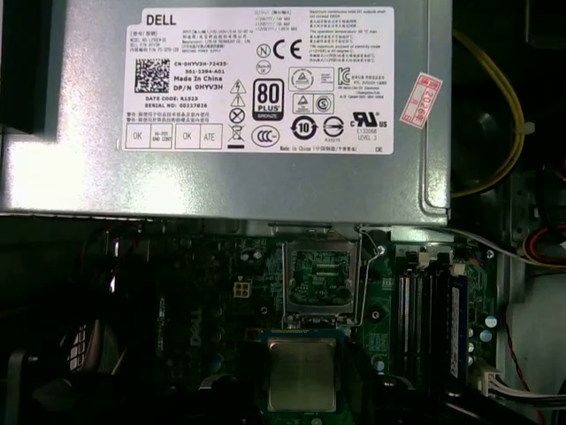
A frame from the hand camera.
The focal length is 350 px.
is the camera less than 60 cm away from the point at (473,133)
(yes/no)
Yes.
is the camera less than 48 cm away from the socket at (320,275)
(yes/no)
Yes.
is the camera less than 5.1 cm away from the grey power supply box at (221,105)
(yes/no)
No.
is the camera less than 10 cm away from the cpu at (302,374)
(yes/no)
No.
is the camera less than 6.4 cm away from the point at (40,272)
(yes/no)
No.
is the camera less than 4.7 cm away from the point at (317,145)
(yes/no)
No.
